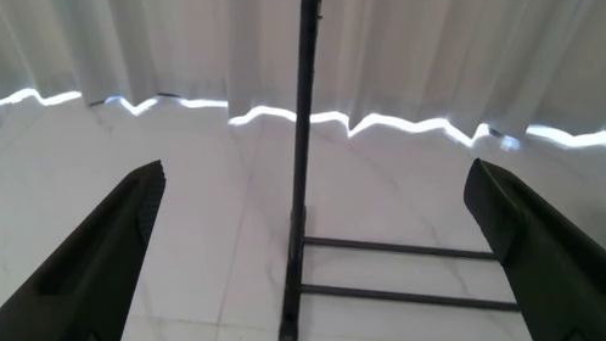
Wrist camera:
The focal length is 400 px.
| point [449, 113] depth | 1.43 m. |
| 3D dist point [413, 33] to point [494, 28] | 0.24 m. |
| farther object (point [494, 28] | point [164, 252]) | Point [494, 28]. |
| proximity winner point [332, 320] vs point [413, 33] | Point [332, 320]. |
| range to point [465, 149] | 1.40 m. |
